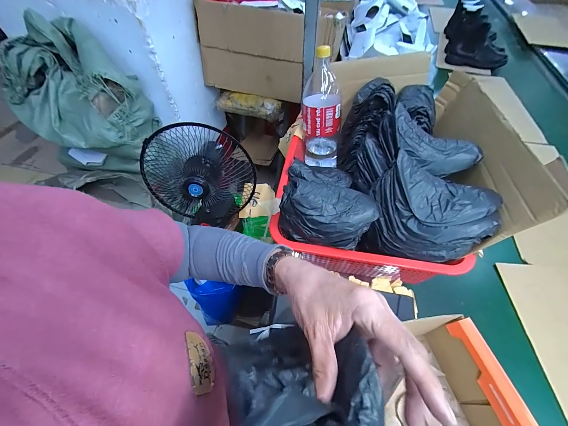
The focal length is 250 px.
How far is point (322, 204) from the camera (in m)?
0.387
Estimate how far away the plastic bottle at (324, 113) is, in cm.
63.2
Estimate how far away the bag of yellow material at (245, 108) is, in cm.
117.5
